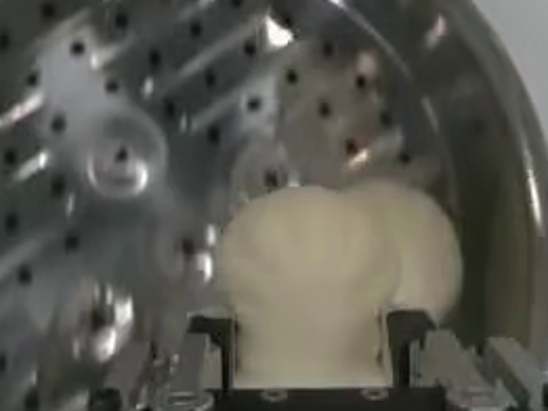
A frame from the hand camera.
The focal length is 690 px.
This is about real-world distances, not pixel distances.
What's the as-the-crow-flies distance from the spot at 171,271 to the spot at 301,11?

142 millimetres

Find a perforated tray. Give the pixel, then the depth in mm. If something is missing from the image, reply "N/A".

51,208, 310 millimetres

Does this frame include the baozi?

yep

